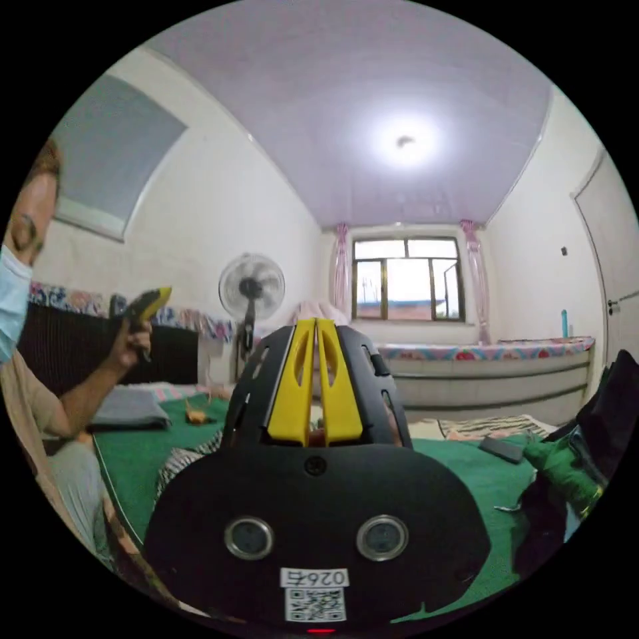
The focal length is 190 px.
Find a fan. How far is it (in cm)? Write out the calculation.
Pixel: (251, 287)
Opposite edges: (219, 286), (268, 317)
Apparent span = √((268 − 219)² + (317 − 286)²) = 58 px
Real span ≈ 44.9 cm
Distance from the camera = focal length × real span ÷ apparent span = 190 × 44.9 ÷ 58 = 147.1 cm
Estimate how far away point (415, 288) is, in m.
2.97
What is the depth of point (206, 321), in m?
1.39
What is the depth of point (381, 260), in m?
3.21
